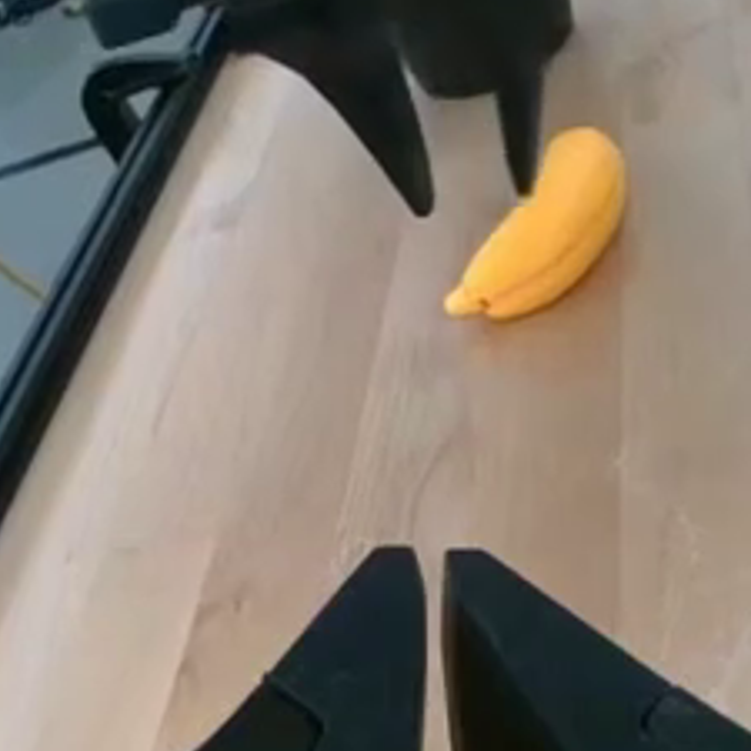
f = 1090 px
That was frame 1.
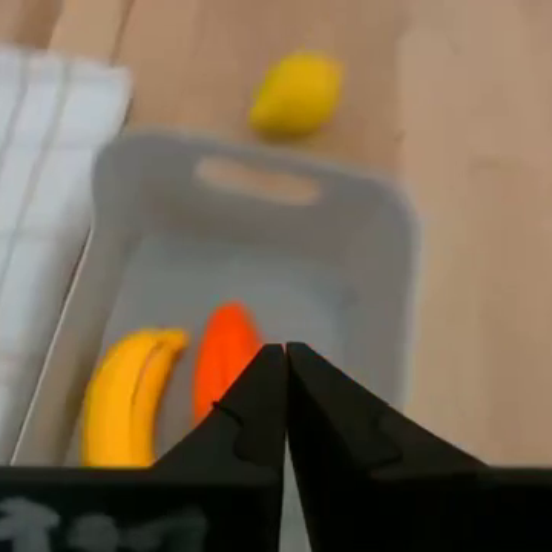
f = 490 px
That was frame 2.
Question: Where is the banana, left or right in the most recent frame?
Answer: left

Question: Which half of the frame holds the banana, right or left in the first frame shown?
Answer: right

